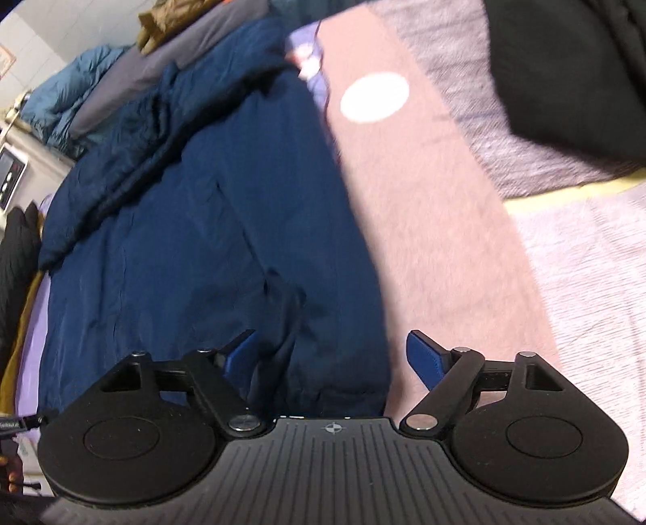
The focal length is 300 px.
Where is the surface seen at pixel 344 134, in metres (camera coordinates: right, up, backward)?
(0.012, 0.116, -0.254)

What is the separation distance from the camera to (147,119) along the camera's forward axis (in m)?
0.367

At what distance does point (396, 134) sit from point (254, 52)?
0.233m

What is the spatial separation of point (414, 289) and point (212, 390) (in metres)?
0.144

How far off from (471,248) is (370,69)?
22.6 centimetres

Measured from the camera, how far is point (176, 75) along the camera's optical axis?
435mm

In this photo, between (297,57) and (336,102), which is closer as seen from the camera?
(336,102)

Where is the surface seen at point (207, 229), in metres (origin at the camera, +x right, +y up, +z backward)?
(-0.112, 0.032, -0.257)

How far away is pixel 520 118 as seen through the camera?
192mm

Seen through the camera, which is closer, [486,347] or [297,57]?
[486,347]

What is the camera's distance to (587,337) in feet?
0.429

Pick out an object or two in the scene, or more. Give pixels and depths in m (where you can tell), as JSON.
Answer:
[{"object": "light blue garment", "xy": [65, 101]}, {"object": "black garment", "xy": [565, 73]}, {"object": "pink blanket", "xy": [424, 222], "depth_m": 0.199}]

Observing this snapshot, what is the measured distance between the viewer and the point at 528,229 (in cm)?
16.9

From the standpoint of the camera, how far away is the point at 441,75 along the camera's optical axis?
0.787 feet

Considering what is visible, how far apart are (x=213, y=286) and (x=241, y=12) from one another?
729 millimetres

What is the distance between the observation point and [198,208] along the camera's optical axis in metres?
0.272

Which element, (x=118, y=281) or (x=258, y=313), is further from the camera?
(x=118, y=281)

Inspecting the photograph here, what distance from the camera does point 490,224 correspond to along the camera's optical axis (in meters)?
0.181
